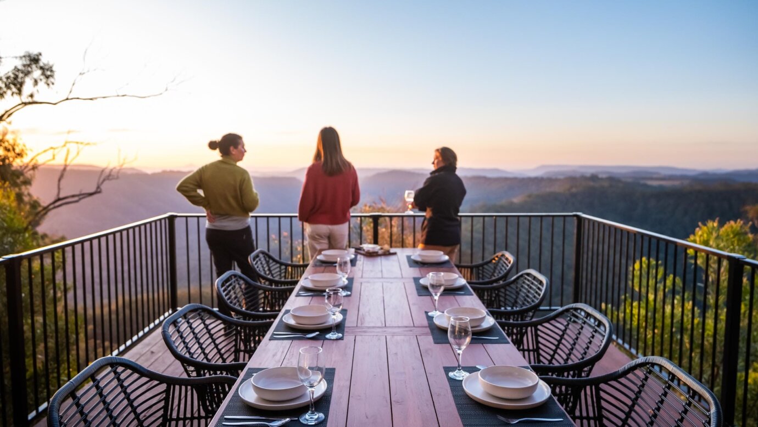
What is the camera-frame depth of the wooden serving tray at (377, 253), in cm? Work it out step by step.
Opposite edges: (355, 252), (396, 252)
True size parallel to the image plane: about 31.4 cm
Size in the image = 396 - 355 = 41 px
Focal length: about 530 px
Depth = focal length * true size / size in the image = 530 * 31.4 / 41 = 405.9 cm
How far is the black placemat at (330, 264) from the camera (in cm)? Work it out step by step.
Opposite edges: (313, 261), (357, 260)
True size parallel to the image plane: about 30.4 cm
Size in the image = sqrt((357 - 313)^2 + (261 - 260)^2) = 44 px
Depth = focal length * true size / size in the image = 530 * 30.4 / 44 = 366.2 cm
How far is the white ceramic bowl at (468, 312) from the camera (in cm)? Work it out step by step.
Opposite edges: (448, 308), (482, 323)
True size parallel to the image plane: about 15.6 cm
Size in the image = sqrt((482 - 448)^2 + (323 - 308)^2) = 37 px
Depth = focal length * true size / size in the image = 530 * 15.6 / 37 = 223.5 cm
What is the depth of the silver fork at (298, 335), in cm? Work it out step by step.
Opposite edges: (272, 336), (317, 335)
True size parallel to the image plane: about 17.8 cm
Size in the image = sqrt((317 - 272)^2 + (336 - 335)^2) = 45 px
Depth = focal length * true size / size in the image = 530 * 17.8 / 45 = 209.6 cm
